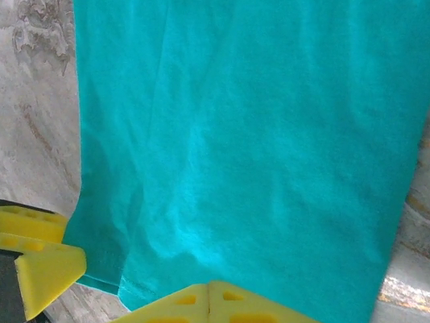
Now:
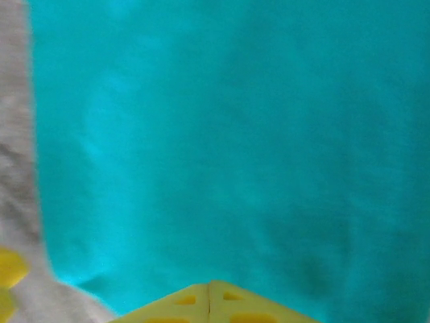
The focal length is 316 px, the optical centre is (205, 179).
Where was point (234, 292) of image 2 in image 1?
on the gripper
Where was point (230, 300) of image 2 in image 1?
on the gripper
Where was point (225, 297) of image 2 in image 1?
on the gripper
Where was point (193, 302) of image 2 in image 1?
on the gripper
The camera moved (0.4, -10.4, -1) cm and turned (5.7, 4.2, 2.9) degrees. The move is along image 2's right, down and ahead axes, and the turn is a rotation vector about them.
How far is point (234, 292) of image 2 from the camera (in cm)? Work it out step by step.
Same point in image 1: it moves with the camera, so can't triangulate
Estimated depth ≈ 8.2 cm
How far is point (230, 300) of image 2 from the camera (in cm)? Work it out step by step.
Same point in image 1: it moves with the camera, so can't triangulate
Estimated depth ≈ 7.9 cm
